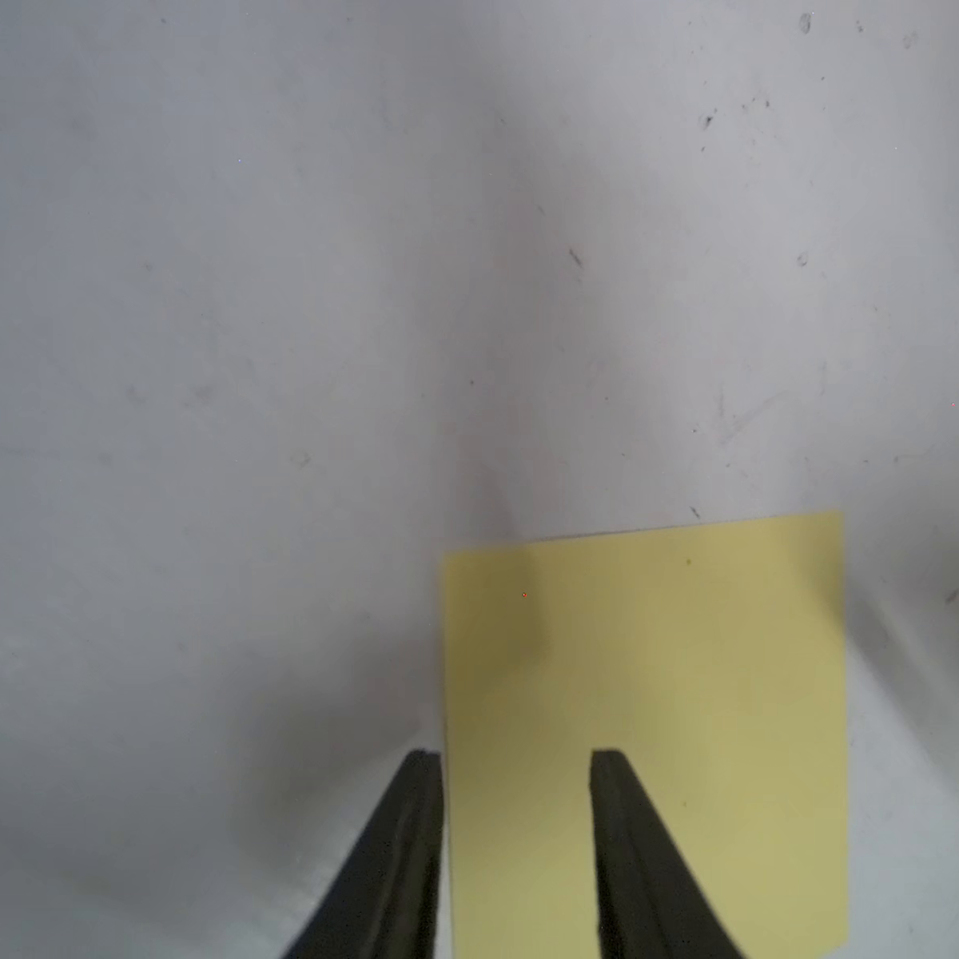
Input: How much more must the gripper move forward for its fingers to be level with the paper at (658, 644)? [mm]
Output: ~34 millimeters.
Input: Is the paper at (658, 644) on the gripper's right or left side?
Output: Right.
